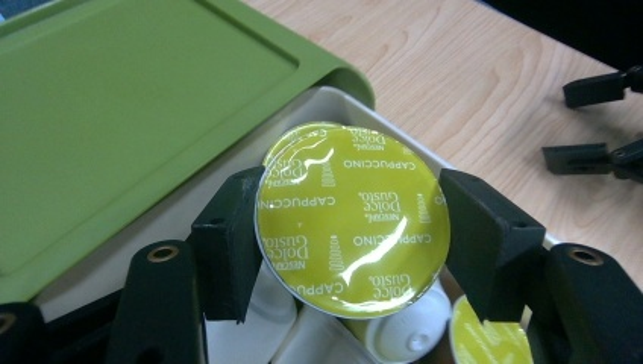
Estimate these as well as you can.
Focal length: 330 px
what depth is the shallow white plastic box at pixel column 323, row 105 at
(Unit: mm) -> 142mm
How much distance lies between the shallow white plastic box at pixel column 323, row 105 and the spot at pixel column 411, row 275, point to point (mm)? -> 90mm
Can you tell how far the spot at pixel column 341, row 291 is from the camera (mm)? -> 70mm
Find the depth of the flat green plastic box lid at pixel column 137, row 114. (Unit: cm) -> 12.0cm
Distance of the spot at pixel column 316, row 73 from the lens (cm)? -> 12.8cm
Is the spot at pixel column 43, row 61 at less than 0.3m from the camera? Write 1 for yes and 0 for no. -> 1
